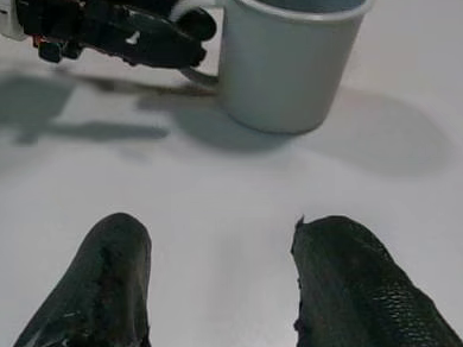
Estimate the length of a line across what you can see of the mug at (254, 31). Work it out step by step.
Physical size: about 10.3 cm
Endpoints: (180, 1), (344, 67)
Size in pixels = sqrt((344 - 180)^2 + (67 - 1)^2) = 177 px
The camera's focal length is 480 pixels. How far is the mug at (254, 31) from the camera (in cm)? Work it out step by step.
Distance from the camera = focal length * physical size / size in pixels = 480 * 10.3 / 177 = 27.9 cm
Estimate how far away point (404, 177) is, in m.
0.284
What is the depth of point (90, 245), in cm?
8.2
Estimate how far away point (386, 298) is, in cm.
6.5
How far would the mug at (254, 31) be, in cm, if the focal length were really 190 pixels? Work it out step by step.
Distance from the camera = focal length * physical size / size in pixels = 190 * 10.3 / 177 = 11.1 cm
